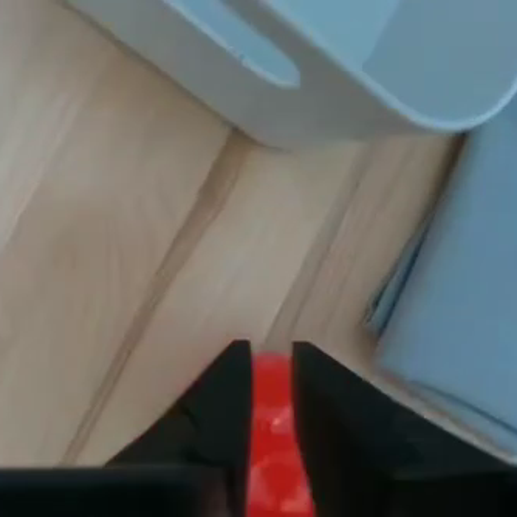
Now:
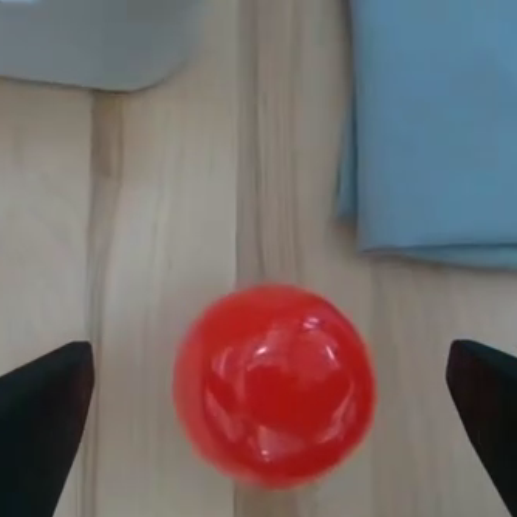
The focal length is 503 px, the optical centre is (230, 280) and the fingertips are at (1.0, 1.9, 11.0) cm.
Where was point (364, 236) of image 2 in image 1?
[382, 350]
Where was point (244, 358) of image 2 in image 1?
[265, 422]
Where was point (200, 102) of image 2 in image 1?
[307, 181]
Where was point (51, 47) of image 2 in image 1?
[228, 85]
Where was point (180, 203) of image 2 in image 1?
[254, 253]
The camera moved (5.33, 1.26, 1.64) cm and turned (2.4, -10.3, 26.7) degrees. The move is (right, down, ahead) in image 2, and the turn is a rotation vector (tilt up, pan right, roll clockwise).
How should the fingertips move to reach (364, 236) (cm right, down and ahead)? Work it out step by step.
In image 1: (382, 350)
Lens distortion: small
Without the rotation = (382, 350) rotated by (-2.4, 10.3, -26.7) degrees = (507, 273)
Shift in x = 507 - 364 = 143 px
Pixels from centre = 507 - 230 = 277 px
Depth = (focal length * move right - pixels from centre * move ahead) / shift = (503 * 5.33 - 277 * 1.64) / 143 = (2680.99 - 454.28) / 143 = 2226.71 / 143 = 15.6 cm
Right of the camera = (x - centre x) * depth / focal length = (364 - 230) * 15.6 / 503 = 4.2 cm
Down from the camera = (y - centre y) * depth / focal length = (236 - 280) * 15.6 / 503 = -1.4 cm
Offset = (right, down, depth) - fingertips = (4.2, -1.4, 15.6) - (1.0, 1.9, 11.0) = (3.2, -3.3, 4.6) cm
Between the fingers? no
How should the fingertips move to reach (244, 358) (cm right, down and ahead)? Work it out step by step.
In image 1: (265, 422)
Lens distortion: small
Without the rotation = (265, 422) rotated by (-2.4, 10.3, -26.7) degrees = (425, 397)
Shift in x = 425 - 244 = 181 px
Pixels from centre = 425 - 230 = 195 px
Depth = (focal length * move right - pixels from centre * move ahead) / shift = (503 * 5.33 - 195 * 1.64) / 181 = (2680.99 - 319.8) / 181 = 2361.19 / 181 = 13.0 cm
Right of the camera = (x - centre x) * depth / focal length = (244 - 230) * 13.0 / 503 = 0.4 cm
Down from the camera = (y - centre y) * depth / focal length = (358 - 280) * 13.0 / 503 = 2.0 cm
Offset = (right, down, depth) - fingertips = (0.4, 2.0, 13.0) - (1.0, 1.9, 11.0) = (-0.6, 0.1, 2.0) cm
Between the fingers? no
